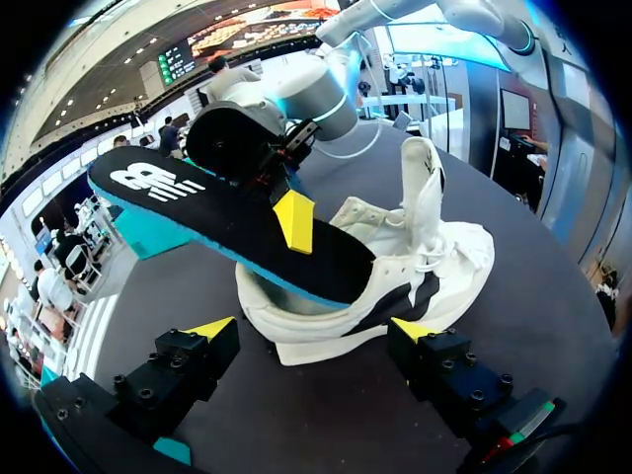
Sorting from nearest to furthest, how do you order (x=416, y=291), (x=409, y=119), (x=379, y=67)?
(x=416, y=291) < (x=409, y=119) < (x=379, y=67)

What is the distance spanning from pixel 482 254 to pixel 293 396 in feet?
0.78

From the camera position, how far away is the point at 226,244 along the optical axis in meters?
0.10

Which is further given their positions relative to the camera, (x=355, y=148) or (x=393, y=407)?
(x=355, y=148)

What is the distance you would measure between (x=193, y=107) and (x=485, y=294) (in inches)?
316.83

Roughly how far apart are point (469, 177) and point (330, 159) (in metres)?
0.40

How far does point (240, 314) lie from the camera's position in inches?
10.07

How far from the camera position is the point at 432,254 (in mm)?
146

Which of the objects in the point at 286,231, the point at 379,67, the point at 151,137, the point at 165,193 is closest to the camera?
the point at 165,193

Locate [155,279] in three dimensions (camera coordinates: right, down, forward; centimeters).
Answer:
(-34.9, 8.3, 35.8)

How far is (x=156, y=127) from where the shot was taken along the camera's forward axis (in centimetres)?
512.3

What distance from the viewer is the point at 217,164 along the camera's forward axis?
173mm

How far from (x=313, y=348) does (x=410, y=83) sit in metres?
2.67

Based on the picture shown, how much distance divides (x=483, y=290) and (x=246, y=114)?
0.33m

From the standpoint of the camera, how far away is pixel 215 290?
0.980 feet

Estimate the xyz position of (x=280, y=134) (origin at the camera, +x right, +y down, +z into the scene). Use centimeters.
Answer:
(-3.2, -10.5, 18.3)

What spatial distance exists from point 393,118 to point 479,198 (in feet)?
10.29

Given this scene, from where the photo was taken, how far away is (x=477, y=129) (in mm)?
1247

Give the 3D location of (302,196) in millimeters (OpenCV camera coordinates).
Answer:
(-8, -32, 145)

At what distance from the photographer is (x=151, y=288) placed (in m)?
0.34

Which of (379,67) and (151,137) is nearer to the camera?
(379,67)

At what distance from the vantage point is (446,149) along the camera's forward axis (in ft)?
5.10

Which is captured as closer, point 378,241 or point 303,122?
point 303,122
